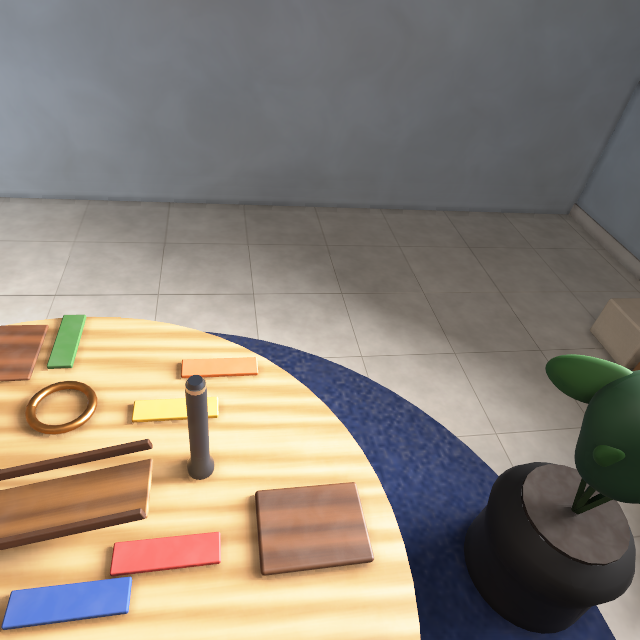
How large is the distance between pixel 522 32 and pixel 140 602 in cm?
310.6

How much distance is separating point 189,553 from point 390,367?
1539 millimetres

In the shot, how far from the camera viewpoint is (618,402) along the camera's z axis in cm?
100.5

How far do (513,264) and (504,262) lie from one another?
54 millimetres

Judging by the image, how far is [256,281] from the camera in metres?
2.498

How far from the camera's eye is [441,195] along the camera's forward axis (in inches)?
128.76

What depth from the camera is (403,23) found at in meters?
2.541

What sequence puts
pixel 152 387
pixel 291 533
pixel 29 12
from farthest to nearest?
pixel 29 12
pixel 152 387
pixel 291 533

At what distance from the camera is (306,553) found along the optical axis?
719 millimetres

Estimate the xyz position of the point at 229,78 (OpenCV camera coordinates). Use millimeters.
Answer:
(-477, -1273, 2578)

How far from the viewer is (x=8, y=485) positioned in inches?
29.69

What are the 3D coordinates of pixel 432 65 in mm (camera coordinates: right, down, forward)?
(622, -1408, 2705)

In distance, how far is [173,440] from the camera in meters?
0.850

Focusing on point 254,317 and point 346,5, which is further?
point 346,5

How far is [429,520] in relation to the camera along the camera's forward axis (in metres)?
1.613

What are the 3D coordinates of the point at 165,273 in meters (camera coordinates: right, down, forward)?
(-0.776, -0.233, 2.455)

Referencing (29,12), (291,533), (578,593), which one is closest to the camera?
(291,533)

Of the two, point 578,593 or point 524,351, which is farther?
point 524,351

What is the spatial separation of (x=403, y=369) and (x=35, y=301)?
1.668m

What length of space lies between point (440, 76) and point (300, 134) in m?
0.848

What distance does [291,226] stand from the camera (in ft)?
9.672

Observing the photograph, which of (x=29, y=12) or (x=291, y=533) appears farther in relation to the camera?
(x=29, y=12)

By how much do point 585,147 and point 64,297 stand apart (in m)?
3.236
